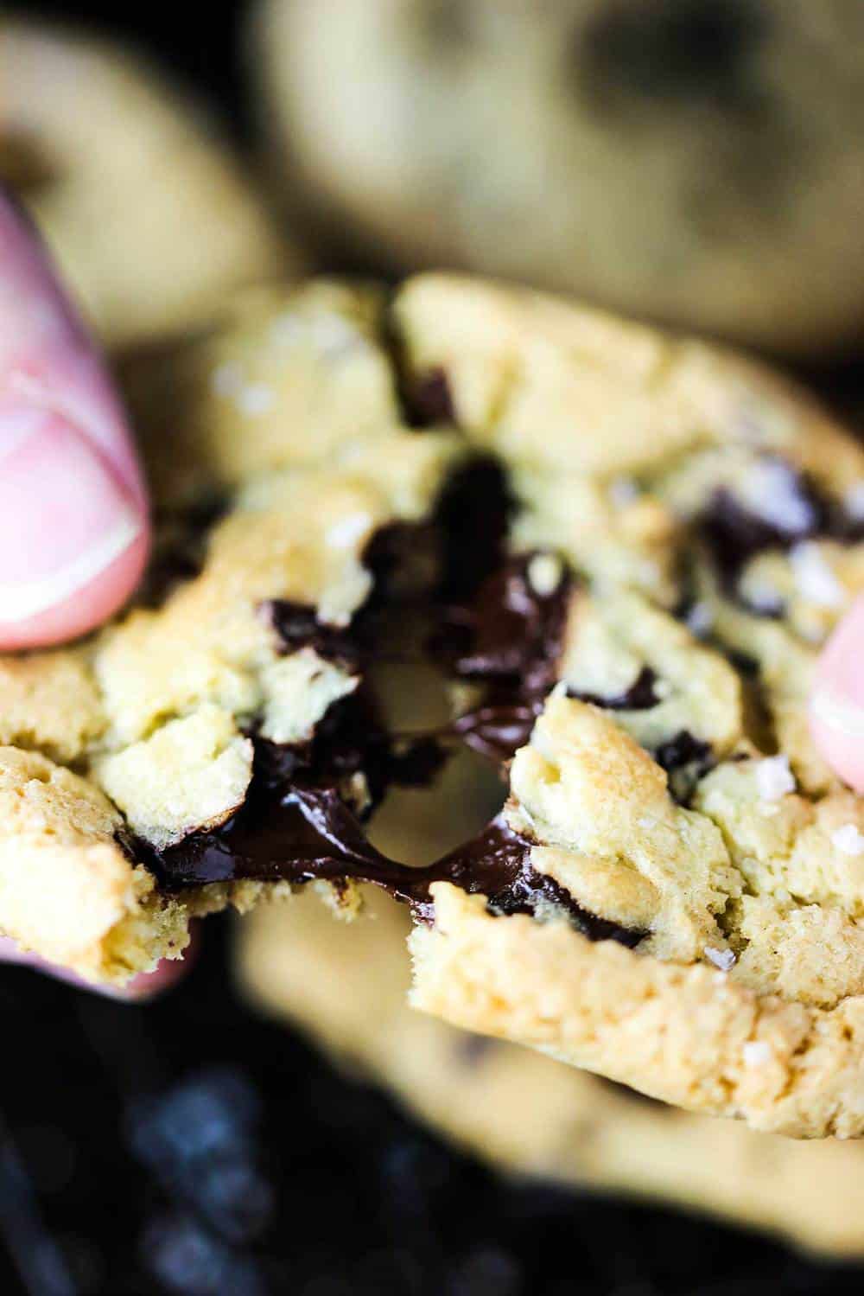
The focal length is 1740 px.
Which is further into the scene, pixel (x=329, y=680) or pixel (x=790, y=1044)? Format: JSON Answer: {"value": "pixel (x=329, y=680)"}
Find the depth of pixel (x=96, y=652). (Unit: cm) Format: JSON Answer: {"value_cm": 15.8}
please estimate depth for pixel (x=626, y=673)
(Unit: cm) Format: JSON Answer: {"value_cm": 15.5}
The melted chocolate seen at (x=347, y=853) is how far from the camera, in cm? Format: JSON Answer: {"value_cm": 14.1}
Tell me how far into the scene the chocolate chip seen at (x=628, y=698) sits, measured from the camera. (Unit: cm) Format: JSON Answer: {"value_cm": 15.4}
